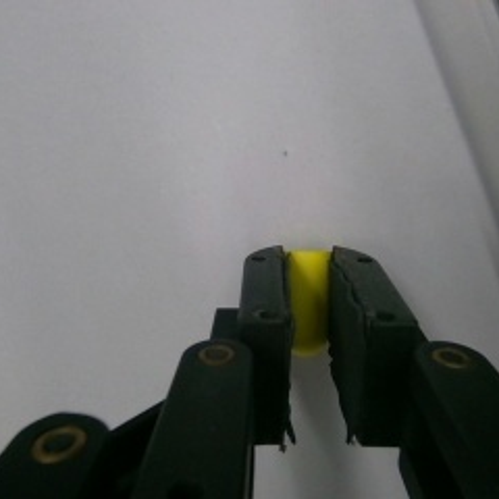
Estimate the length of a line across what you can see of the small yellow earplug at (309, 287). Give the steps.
Real span ≈ 2.2 cm
Opposite edges: (309, 250), (309, 356)
Span in the image = 356 - 250 = 106 px
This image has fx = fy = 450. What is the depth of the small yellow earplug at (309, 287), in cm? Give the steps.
Depth = focal length · real span / span in the image = 450 · 2.2 / 106 = 9.3 cm
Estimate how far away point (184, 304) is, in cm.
11.5
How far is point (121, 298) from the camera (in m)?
0.12
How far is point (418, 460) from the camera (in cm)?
6.4
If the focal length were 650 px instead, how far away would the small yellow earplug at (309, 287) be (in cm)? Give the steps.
Depth = focal length · real span / span in the image = 650 · 2.2 / 106 = 13.5 cm
